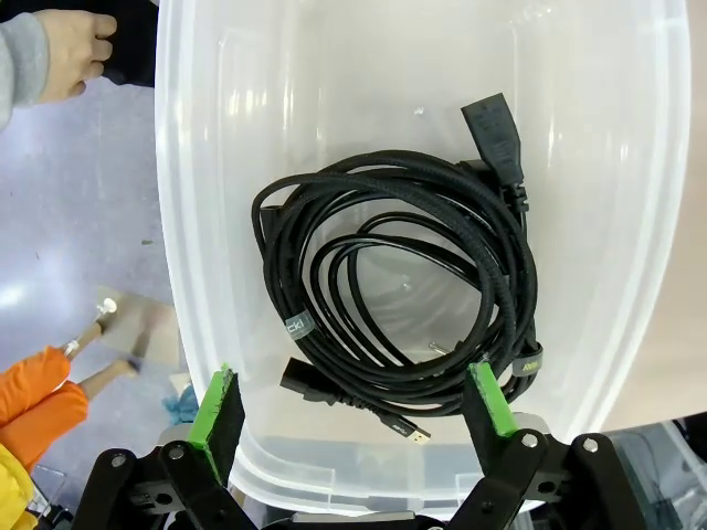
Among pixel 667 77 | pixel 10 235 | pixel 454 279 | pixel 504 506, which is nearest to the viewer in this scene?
pixel 504 506

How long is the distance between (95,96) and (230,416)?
4.607 feet

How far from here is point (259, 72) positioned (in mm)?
192

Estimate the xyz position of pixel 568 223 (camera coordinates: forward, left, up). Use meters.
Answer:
(0.213, -0.128, 0.029)

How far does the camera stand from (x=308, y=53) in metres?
0.212

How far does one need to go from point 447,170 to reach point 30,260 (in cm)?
184.2

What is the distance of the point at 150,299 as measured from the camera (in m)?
1.352

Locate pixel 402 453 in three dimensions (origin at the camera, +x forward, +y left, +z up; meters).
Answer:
(0.252, -0.034, -0.123)

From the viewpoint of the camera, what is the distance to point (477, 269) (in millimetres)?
220

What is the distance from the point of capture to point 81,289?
1.365 m

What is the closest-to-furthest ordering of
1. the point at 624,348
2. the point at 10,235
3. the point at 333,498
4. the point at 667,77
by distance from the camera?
1. the point at 667,77
2. the point at 624,348
3. the point at 333,498
4. the point at 10,235

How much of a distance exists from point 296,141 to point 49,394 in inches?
54.01

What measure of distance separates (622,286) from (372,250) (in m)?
0.151

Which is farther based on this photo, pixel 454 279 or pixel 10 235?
pixel 10 235

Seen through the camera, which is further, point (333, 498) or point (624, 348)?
point (333, 498)

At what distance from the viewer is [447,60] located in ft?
0.698

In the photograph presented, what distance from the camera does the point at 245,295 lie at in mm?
222

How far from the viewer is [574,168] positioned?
202 millimetres

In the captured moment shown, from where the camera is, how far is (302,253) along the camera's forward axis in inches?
9.23

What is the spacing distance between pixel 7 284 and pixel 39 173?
65.9 cm

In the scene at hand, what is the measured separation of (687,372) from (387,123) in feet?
1.258

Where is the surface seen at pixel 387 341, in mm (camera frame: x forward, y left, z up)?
(270, -24, -47)
